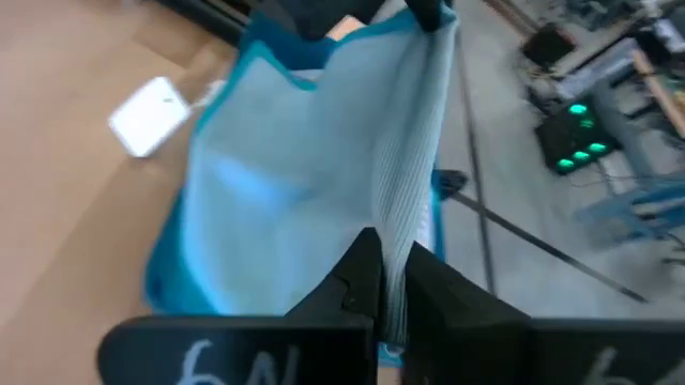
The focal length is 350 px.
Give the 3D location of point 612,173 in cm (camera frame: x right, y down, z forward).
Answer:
(211.8, -14.4, 270.9)

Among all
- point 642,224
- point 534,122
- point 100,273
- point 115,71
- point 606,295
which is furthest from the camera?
point 534,122

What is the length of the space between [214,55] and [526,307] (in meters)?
2.02

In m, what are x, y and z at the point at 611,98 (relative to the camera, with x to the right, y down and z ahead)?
(2.151, -0.746, 2.761)

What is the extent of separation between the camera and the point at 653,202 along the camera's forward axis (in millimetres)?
2563

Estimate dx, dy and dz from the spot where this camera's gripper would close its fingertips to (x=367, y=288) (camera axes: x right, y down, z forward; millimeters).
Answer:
(-5, 1, -38)

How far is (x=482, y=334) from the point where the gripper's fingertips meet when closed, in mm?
65

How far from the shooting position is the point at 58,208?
0.20 meters

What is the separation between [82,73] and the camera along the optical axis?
239mm

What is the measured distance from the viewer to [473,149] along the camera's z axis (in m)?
2.35

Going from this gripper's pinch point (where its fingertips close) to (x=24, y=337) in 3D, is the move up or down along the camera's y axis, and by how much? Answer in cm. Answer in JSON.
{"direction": "down", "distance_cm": 5.0}

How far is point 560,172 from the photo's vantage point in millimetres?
2871

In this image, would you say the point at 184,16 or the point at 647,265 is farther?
the point at 647,265

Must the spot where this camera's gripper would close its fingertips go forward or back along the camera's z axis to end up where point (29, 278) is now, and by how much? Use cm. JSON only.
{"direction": "forward", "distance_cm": 6.5}

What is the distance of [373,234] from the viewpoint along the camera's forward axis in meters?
0.11

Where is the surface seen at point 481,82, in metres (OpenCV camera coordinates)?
(1.175, -0.929, 2.950)

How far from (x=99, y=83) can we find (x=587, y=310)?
268.6 centimetres

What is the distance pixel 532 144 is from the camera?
2910 millimetres

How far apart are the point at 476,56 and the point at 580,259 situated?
193.8cm

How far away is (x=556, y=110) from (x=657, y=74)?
700 mm

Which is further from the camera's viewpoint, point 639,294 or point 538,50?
point 538,50

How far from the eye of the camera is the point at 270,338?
0.03 m

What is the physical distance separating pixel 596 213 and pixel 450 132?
55.51 inches

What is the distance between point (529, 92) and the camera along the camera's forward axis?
343.7 cm

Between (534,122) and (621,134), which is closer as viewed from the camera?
(621,134)

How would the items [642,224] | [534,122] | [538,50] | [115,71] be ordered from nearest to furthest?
1. [115,71]
2. [642,224]
3. [534,122]
4. [538,50]

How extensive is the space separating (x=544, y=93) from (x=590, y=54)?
0.63 metres
